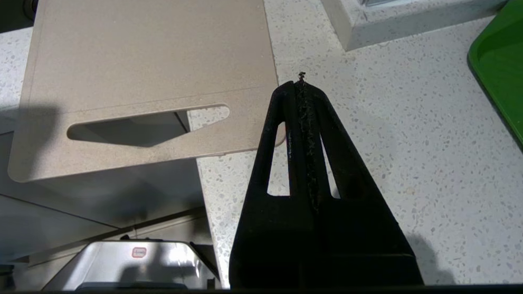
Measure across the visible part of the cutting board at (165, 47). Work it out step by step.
Physical span ≈ 25.2 cm
Edge pixels: (30, 47), (270, 47)
Span in the image = 270 - 30 = 240 px
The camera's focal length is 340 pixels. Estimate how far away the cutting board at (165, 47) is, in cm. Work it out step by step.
Distance from the camera = focal length · physical span / span in the image = 340 · 25.2 / 240 = 35.7 cm
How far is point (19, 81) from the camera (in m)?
0.342
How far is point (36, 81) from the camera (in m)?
0.337
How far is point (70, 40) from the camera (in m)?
0.356
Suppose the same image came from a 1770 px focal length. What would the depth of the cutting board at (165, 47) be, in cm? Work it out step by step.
Distance from the camera = focal length · physical span / span in the image = 1770 · 25.2 / 240 = 185.8 cm
